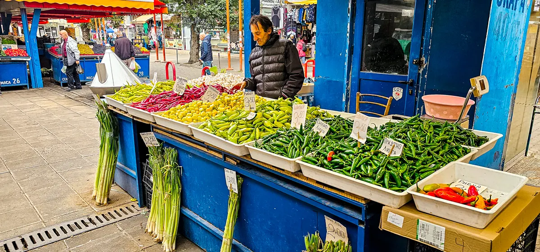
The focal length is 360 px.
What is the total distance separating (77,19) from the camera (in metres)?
24.1

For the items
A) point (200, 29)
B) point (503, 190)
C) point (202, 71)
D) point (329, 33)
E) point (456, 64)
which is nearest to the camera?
point (503, 190)

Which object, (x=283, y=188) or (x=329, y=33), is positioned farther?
(x=329, y=33)

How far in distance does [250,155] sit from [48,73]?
18.0 m

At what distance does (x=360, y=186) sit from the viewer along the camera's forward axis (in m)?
1.97

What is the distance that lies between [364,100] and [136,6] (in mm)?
11520

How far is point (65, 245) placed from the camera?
372cm

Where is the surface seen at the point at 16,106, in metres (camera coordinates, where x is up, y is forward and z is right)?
(0.57, 10.42, -7.33)

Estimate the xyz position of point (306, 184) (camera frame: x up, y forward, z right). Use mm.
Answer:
(-382, 2338, 238)

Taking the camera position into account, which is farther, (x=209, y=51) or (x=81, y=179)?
(x=209, y=51)

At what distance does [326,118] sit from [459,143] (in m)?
1.09

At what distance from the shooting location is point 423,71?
4969 mm

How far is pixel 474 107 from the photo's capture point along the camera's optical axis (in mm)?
4328

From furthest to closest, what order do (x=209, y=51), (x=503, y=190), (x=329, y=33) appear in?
(x=209, y=51), (x=329, y=33), (x=503, y=190)

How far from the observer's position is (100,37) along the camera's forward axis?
29.8m

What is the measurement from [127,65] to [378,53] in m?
9.54

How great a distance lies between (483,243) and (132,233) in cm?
347

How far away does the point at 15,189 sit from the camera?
499 centimetres

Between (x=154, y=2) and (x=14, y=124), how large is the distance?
8.49 meters

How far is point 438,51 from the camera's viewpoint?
479 cm

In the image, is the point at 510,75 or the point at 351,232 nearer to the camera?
the point at 351,232

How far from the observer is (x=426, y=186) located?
1947 millimetres

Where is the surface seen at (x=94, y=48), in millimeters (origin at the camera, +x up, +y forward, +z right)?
(3048, 14203, -6939)
